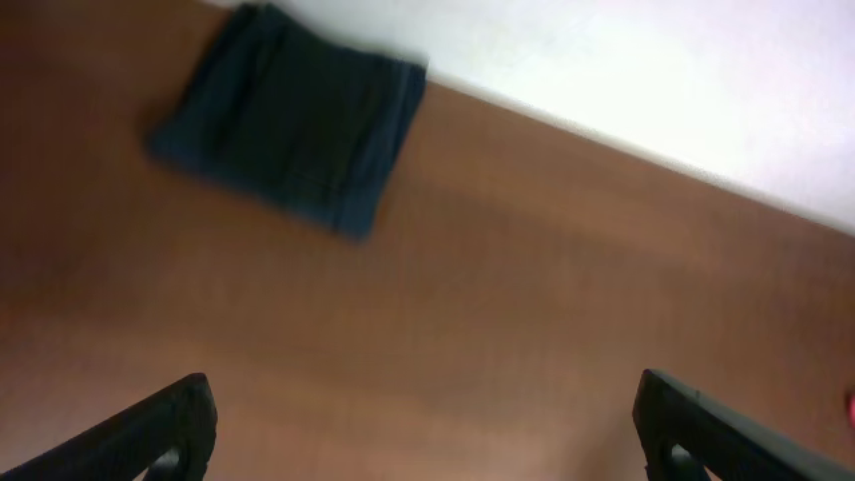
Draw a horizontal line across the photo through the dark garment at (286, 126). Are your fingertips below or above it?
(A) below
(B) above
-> A
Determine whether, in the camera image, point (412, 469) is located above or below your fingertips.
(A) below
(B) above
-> A
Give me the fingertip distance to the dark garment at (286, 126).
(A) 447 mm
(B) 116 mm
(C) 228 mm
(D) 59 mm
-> A
